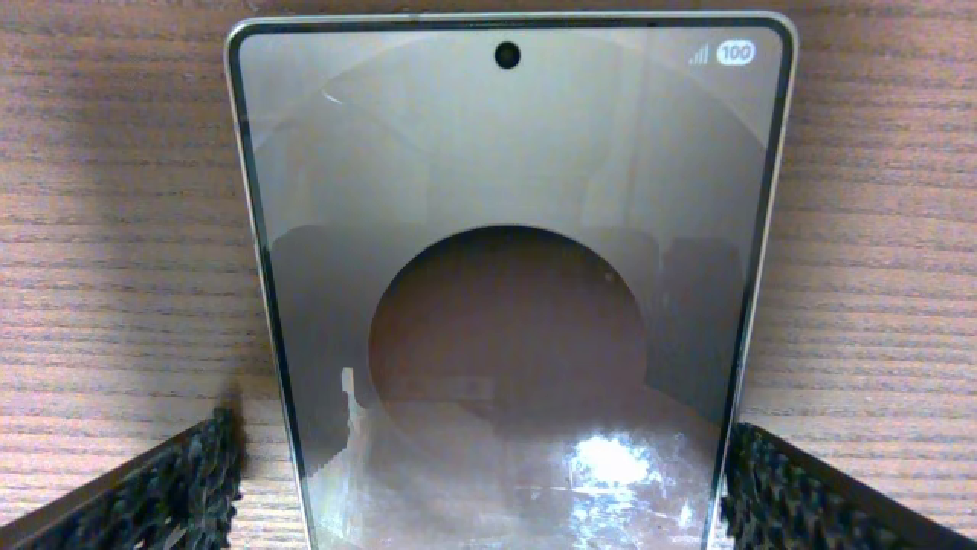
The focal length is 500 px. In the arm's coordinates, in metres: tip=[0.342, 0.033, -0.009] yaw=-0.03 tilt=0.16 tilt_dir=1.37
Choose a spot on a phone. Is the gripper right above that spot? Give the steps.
Phone: at (510, 162)
Where the gripper would land: (487, 450)
Offset right in the picture ~ 0.002 m
Offset up in the picture ~ 0.054 m
Picture right, in the arm's axes = (cos(yaw), sin(yaw)) = (cos(-0.03), sin(-0.03)) = (1.000, -0.030)
Picture up, in the arm's axes = (-sin(yaw), cos(yaw)) = (0.030, 1.000)
Move = offset right * picture right + offset up * picture up = 0.002 * (1.000, -0.030) + 0.054 * (0.030, 1.000) = (0.004, 0.054) m
New position = tip + move = (0.342, 0.033) + (0.004, 0.054) = (0.346, 0.087) m
Distance to move = sqrt(0.004**2 + 0.054**2) = 0.054 m
Lined up (within 0.02 m)? 0.054 >= 0.02, so no
